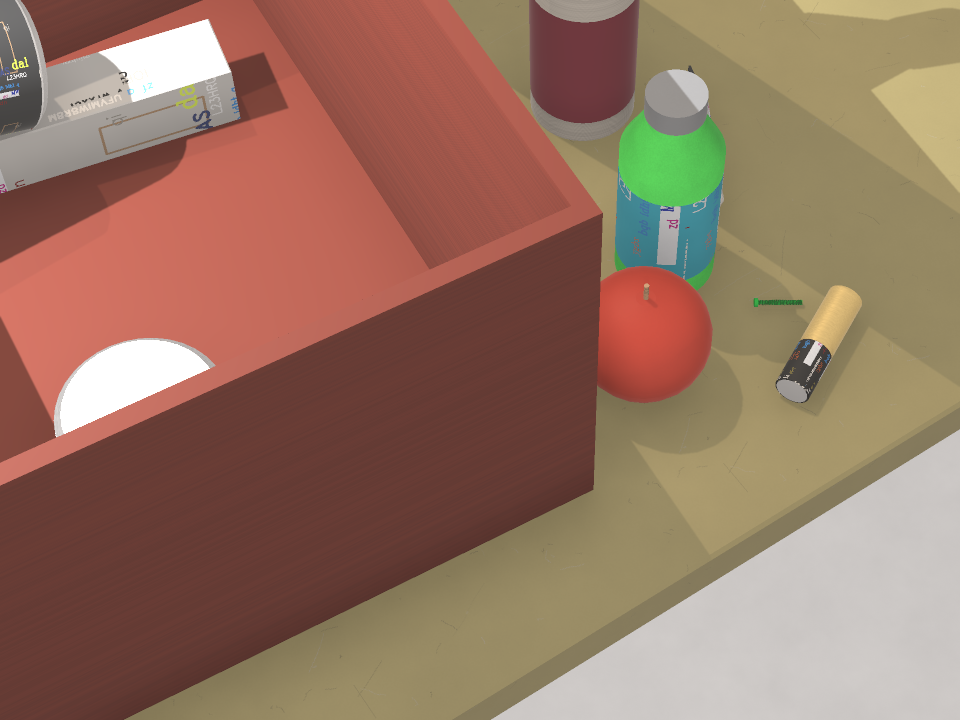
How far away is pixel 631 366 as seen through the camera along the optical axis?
3.209 ft

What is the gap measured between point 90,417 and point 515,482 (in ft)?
0.684

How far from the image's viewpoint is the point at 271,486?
845 millimetres

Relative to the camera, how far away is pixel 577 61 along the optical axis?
106.3 centimetres

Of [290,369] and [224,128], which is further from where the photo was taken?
[224,128]

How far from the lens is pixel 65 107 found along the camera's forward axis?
1.084 metres

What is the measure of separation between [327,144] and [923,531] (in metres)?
0.940

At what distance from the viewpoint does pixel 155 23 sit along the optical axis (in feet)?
3.840

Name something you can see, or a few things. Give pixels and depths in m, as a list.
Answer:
- battery (818,344): 1.016 m

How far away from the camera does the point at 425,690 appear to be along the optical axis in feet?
3.080

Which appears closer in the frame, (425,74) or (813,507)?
(425,74)

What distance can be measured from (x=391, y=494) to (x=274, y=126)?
30.3cm

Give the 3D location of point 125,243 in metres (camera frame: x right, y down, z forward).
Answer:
(-0.188, -0.062, 1.083)

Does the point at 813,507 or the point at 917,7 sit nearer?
the point at 813,507

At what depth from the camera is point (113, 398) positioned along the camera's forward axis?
987mm

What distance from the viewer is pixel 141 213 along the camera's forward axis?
1094 millimetres

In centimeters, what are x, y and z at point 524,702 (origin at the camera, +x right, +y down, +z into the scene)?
(3.9, 30.0, 178.9)

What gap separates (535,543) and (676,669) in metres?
0.855
